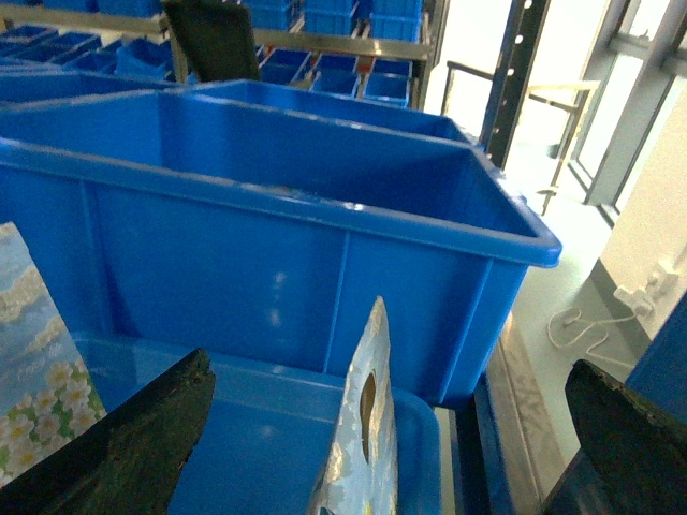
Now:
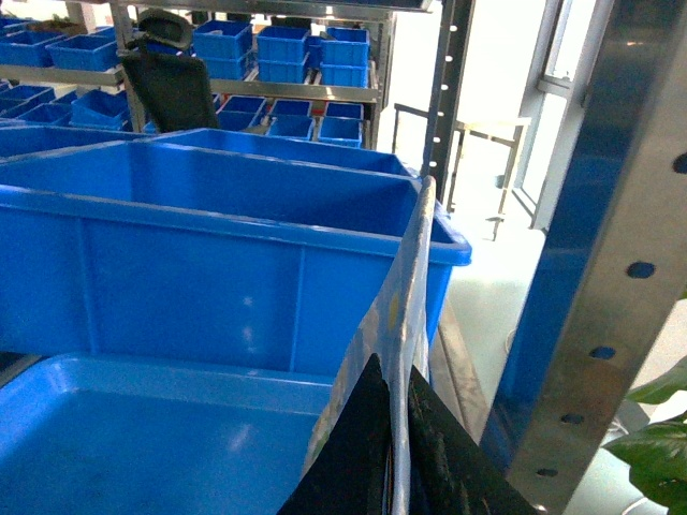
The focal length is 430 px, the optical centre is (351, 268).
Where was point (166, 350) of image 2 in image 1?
[183, 335]
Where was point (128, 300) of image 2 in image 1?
[140, 278]
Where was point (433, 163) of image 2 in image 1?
[496, 129]
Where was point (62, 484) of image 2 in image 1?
hidden
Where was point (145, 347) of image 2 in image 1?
[160, 330]
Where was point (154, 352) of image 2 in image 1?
[169, 336]
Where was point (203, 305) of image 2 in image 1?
[225, 289]
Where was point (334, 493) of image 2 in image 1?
on the gripper
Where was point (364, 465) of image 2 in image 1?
on the gripper
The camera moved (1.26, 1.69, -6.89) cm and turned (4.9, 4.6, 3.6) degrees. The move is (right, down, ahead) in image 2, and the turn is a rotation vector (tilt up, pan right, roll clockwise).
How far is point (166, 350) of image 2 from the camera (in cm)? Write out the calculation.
Same point in image 1: (183, 335)
Lens distortion: small
Without the rotation = (183, 335) rotated by (-4.9, -4.6, -3.6) degrees = (144, 389)
Shift in y = 389 - 350 = 39 px
Pixels from centre = 389 - 268 = 121 px
Depth = (focal length * move down - pixels from centre * move ahead) / shift = (430 * 1.69 - 121 * (-6.89)) / 39 = (726.7 - (-833.69)) / 39 = 1560.39 / 39 = 40.0 cm
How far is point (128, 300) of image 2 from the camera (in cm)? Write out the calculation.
Same point in image 1: (140, 278)
Lens distortion: small
Without the rotation = (140, 278) rotated by (-4.9, -4.6, -3.6) degrees = (96, 331)
Shift in x = 96 - 128 = -32 px
Pixels from centre = 96 - 351 = -255 px
Depth = (focal length * move right - pixels from centre * move ahead) / shift = (430 * 1.26 - (-255) * (-6.89)) / (-32) = (541.8 - 1756.95) / (-32) = -1215.15 / (-32) = 38.0 cm
